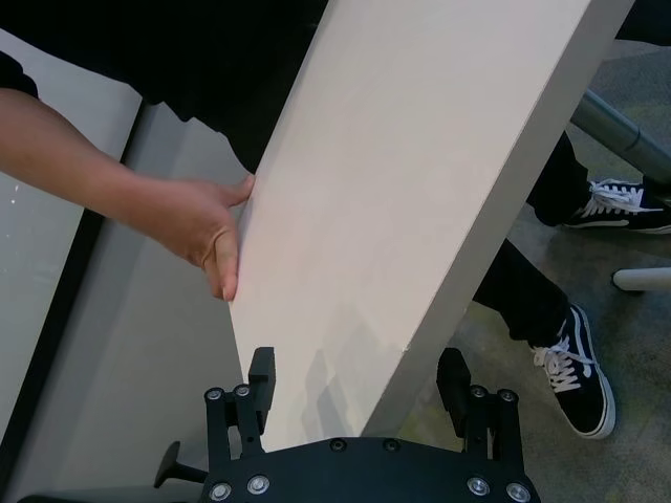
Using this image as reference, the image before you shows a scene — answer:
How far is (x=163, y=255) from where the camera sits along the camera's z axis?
4.149 ft

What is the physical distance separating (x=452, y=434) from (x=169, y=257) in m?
0.970

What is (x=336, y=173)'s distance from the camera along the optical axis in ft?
0.812

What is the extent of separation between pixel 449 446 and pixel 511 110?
1.138 metres

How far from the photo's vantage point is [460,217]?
0.133 m

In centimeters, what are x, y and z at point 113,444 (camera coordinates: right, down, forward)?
(-73.5, 64.1, 138.1)

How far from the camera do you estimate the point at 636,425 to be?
74.1cm

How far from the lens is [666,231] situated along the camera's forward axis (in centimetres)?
78.8

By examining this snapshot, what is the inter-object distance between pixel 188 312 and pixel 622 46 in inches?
56.24

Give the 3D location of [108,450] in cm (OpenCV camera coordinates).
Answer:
(-75.2, 65.8, 138.0)

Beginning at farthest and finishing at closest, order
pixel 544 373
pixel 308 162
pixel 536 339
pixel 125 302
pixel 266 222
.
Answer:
pixel 125 302 > pixel 544 373 > pixel 536 339 > pixel 266 222 > pixel 308 162

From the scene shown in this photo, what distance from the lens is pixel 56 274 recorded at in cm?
116.7

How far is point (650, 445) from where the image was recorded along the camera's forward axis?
71.5cm

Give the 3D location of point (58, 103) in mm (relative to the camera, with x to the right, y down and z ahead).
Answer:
(-703, -394, 1050)

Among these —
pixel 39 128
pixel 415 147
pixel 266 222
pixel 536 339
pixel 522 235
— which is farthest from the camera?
pixel 522 235

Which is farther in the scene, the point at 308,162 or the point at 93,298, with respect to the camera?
the point at 93,298

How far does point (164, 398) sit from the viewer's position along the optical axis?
1.398 meters

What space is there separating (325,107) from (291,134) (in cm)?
7.6

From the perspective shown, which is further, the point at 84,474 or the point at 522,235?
the point at 84,474

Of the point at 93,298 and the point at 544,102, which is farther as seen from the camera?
the point at 93,298

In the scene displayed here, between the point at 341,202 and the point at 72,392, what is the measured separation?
4.632 ft

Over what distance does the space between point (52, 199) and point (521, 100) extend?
50.81 inches

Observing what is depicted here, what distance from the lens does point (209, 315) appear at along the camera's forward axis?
1.371 meters
